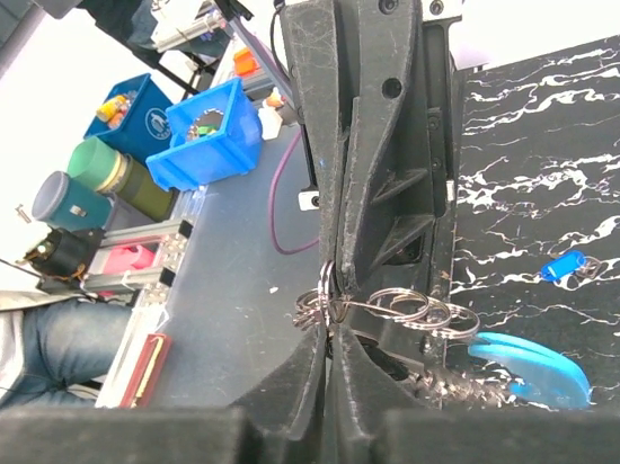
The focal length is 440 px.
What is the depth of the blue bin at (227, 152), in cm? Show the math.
Physical span ≈ 24.3 cm
Edge pixels: (147, 166), (258, 117)
Apparent span = sqrt((258 - 147)^2 + (166 - 117)^2) = 121 px
Depth = focal length * physical span / apparent span = 440 * 24.3 / 121 = 88.4 cm
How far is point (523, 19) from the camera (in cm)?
66.8
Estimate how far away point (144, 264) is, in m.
0.906
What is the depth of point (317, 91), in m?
0.178
